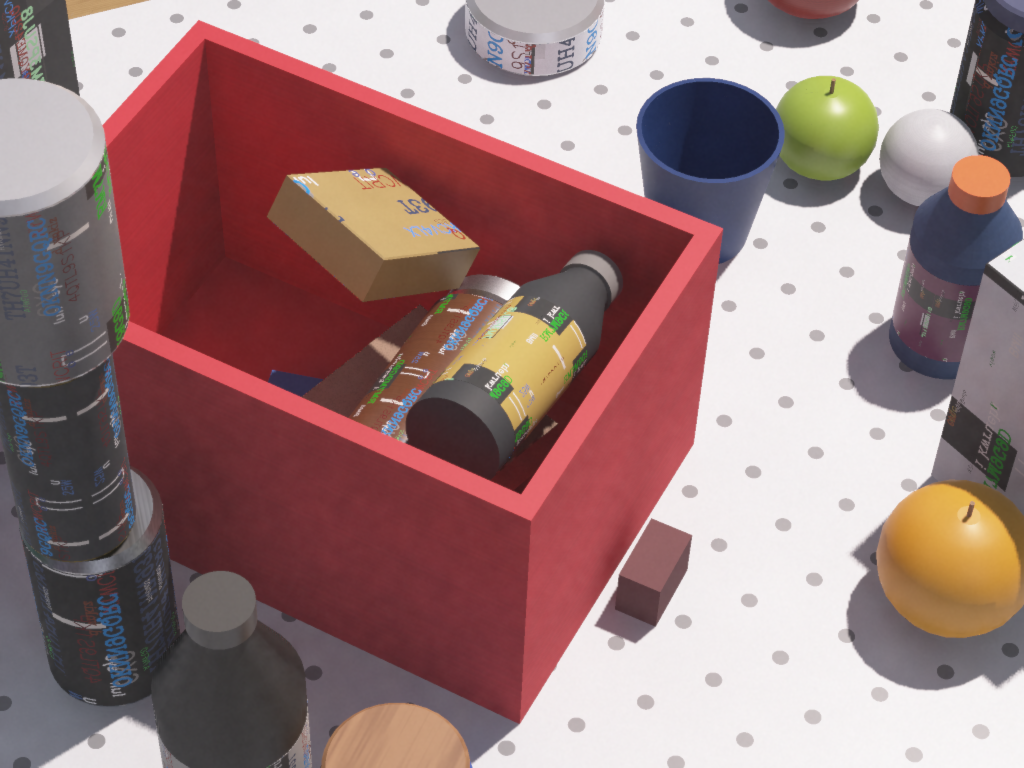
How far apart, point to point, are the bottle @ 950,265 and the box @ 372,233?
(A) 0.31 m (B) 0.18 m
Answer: (A)
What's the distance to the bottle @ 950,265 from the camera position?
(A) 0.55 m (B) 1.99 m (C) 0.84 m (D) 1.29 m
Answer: (D)
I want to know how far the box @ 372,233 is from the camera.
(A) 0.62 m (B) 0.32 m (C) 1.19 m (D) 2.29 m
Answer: (C)
